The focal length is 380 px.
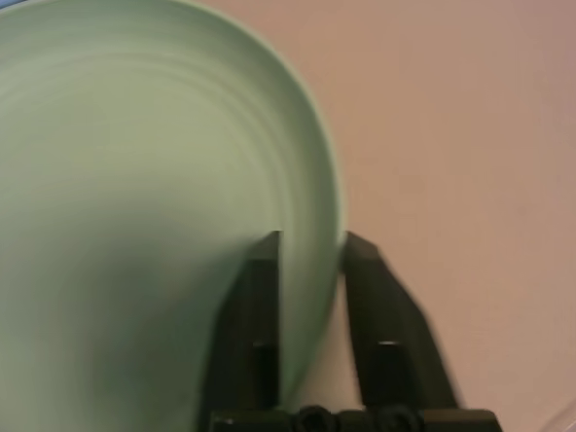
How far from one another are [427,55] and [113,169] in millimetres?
138

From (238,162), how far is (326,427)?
0.100 metres

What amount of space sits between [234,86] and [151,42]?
3.8cm

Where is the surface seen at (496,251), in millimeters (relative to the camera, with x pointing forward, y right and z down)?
(140, 76, 13)

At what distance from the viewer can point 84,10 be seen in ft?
0.480

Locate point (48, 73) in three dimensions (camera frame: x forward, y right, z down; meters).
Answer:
(0.149, -0.095, -0.056)

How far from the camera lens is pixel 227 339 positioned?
0.085 m

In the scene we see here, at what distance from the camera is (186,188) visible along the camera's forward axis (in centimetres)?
14.0

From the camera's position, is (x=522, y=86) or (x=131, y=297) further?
(x=522, y=86)

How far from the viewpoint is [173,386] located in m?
0.123

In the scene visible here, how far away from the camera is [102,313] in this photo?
0.128 metres

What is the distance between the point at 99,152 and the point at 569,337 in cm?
18.0

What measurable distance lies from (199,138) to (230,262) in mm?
49

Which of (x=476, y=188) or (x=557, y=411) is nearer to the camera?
(x=557, y=411)

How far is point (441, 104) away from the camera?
0.524 ft

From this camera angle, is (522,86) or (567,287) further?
(522,86)

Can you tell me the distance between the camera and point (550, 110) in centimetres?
15.6

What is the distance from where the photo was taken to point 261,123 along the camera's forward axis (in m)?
0.145

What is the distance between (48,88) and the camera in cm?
14.8

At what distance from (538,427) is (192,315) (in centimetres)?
11.8

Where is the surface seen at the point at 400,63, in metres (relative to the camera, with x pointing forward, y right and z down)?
(0.167, 0.048, -0.066)
